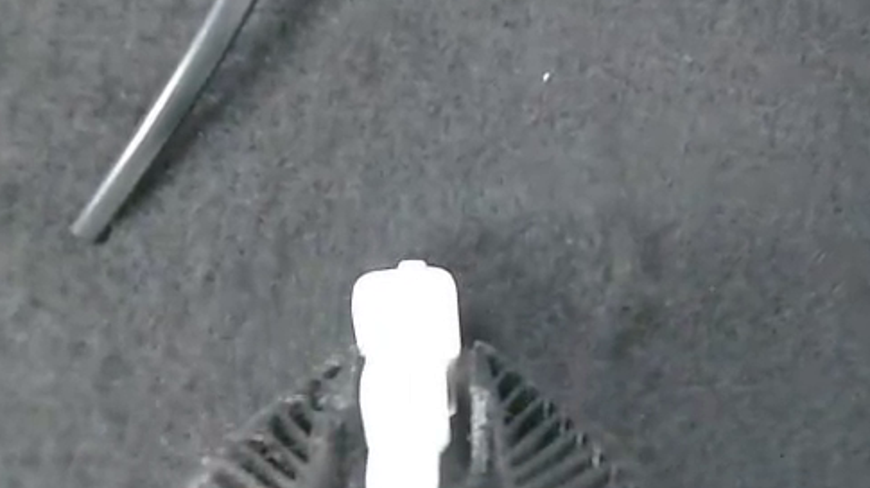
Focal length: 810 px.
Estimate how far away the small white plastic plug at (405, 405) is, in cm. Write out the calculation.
Physical size: about 1.3 cm
Edges: (361, 408), (452, 402)
Size in the image = sqrt((452 - 361)^2 + (408 - 402)^2) = 91 px
Distance = focal length * physical size / size in the image = 810 * 1.3 / 91 = 11.6 cm
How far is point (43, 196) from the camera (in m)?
0.126
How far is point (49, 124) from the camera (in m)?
0.124
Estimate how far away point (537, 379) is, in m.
0.132
